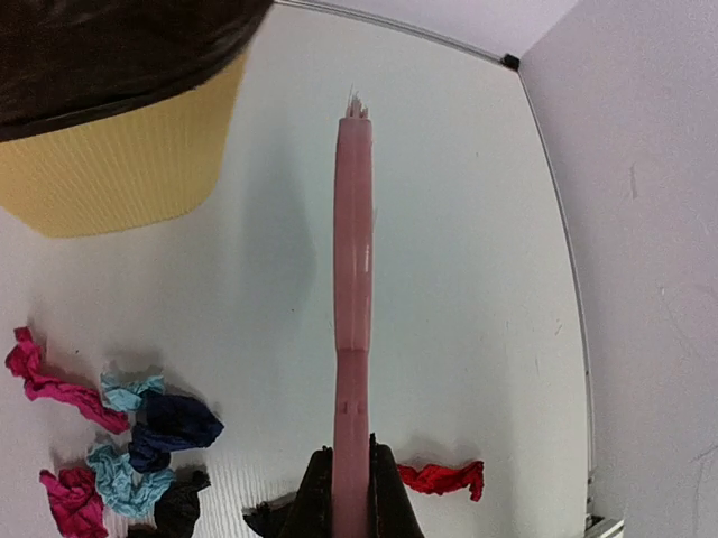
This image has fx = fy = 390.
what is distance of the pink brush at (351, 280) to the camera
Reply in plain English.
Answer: Roughly 100mm from the viewpoint.
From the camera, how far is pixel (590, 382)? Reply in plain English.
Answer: 431mm from the camera.
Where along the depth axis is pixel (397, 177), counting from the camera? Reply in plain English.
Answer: Around 393mm.
